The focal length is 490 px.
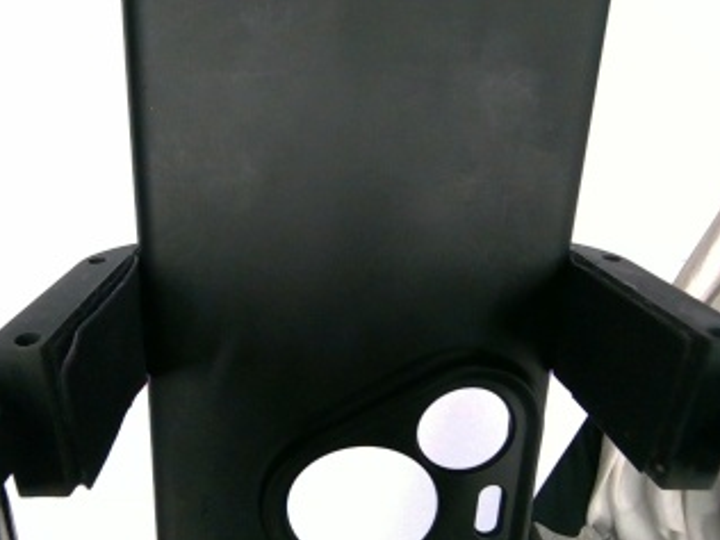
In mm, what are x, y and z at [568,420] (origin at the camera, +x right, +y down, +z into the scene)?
(99, 72, 245)

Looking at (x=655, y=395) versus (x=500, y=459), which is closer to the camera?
(x=655, y=395)

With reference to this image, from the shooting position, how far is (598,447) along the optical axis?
34.1 cm

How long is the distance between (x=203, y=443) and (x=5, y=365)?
39mm

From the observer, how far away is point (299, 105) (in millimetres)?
74

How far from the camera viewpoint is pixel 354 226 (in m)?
0.080

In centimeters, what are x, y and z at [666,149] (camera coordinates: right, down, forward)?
(12.8, -5.1, 21.9)

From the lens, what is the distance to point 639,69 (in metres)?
0.207

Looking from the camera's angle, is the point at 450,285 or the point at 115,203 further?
the point at 115,203

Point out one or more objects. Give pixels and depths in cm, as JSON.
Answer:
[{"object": "case", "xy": [358, 226], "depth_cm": 8.0}]

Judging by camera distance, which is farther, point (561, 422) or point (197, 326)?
point (561, 422)

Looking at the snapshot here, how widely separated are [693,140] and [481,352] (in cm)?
19.0

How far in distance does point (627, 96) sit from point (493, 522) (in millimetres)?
182

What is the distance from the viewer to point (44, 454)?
2.41 inches

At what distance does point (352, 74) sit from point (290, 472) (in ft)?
0.227

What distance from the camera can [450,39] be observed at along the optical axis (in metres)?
0.074

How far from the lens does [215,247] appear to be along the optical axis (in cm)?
7.8

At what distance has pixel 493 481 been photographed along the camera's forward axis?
96 millimetres
